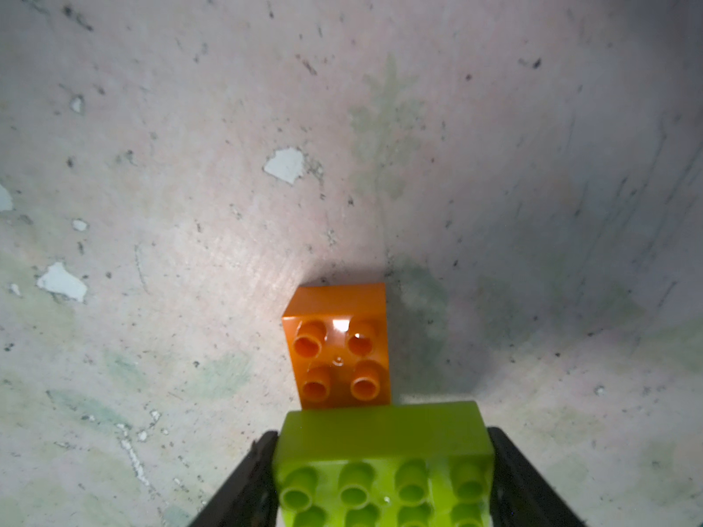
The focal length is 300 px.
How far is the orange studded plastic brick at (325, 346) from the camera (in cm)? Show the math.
True size ≈ 2.8 cm
Edges: (289, 349), (387, 343)
Size in the image = √((387 − 289)² + (349 − 343)²) = 98 px
Distance from the camera = focal length × true size / size in the image = 300 × 2.8 / 98 = 8.6 cm
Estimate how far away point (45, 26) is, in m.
0.081
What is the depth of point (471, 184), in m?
0.095
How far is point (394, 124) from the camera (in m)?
0.089
